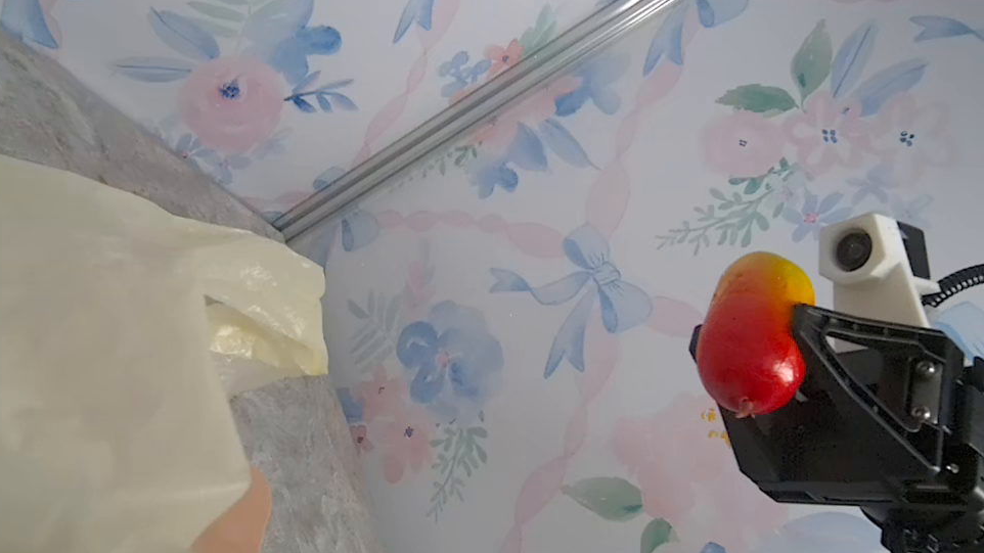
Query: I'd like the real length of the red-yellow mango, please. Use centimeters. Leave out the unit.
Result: 7
